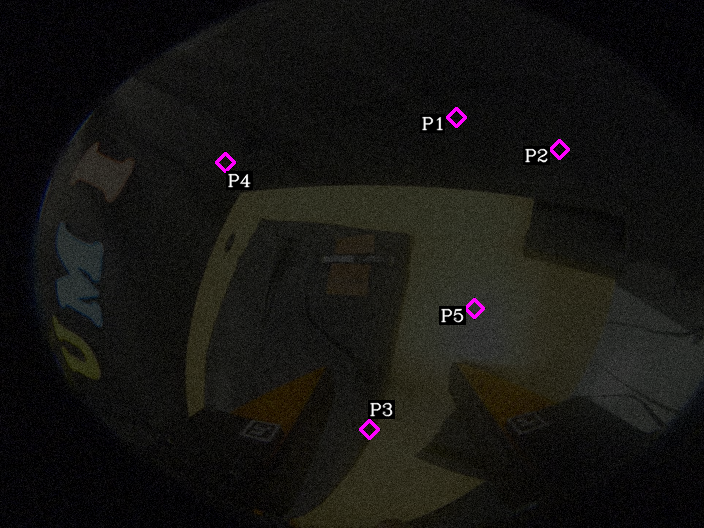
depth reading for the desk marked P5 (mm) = 146
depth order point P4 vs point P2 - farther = point P4
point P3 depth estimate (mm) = 150
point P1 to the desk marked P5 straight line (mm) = 423
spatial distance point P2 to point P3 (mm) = 562
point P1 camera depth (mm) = 338
